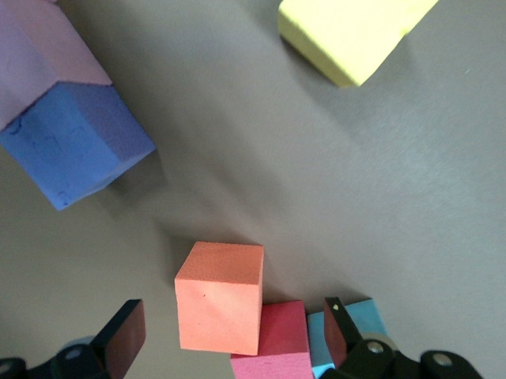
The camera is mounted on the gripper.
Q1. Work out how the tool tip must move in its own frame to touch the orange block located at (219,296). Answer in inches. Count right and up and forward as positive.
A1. [-0.5, -0.8, 1.9]

